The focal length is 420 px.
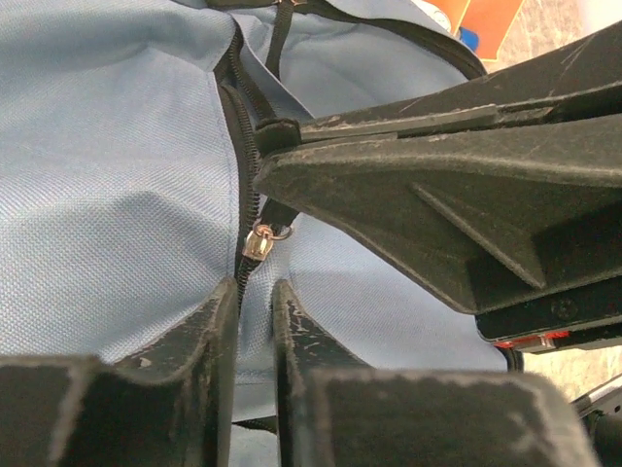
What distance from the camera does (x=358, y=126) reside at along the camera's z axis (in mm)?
98

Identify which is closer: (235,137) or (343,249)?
(235,137)

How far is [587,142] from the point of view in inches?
3.44

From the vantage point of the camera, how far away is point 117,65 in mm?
173

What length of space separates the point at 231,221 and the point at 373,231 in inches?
3.43

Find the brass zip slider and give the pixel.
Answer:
(258,243)

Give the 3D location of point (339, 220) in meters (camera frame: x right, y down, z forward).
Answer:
(0.007, -0.004, 0.113)

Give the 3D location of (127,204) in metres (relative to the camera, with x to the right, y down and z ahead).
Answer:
(-0.078, -0.012, 0.172)

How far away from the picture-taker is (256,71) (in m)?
0.213

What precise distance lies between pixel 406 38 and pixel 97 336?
239mm

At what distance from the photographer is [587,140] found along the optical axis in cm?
8.8

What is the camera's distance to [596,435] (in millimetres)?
492

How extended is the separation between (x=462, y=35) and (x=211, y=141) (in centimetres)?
39.0

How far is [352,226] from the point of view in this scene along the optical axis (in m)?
0.115

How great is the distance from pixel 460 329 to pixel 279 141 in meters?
0.222

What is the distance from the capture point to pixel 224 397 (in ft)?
0.315

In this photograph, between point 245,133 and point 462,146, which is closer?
point 462,146

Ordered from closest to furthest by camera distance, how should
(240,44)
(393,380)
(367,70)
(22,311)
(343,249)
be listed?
(393,380) < (22,311) < (240,44) < (343,249) < (367,70)
